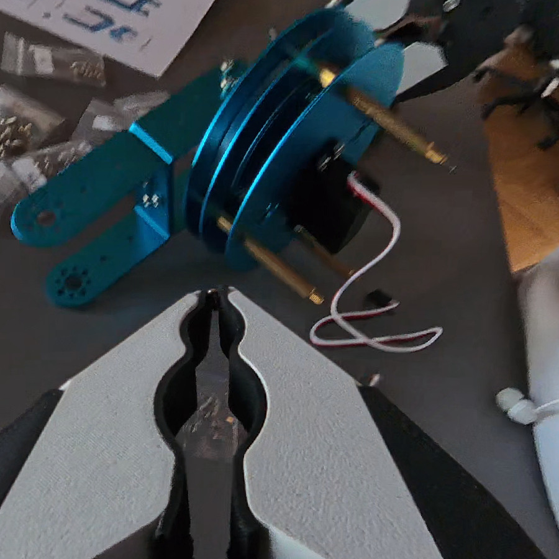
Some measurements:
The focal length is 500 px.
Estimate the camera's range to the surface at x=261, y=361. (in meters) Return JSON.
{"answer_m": 0.102}
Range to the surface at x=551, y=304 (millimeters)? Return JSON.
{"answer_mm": 303}
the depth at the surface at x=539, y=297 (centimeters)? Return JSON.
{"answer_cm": 31.6}
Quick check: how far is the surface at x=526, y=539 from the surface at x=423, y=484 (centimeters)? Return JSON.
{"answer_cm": 1.4}
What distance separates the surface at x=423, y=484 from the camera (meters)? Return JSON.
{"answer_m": 0.076}
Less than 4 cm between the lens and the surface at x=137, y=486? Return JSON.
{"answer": false}
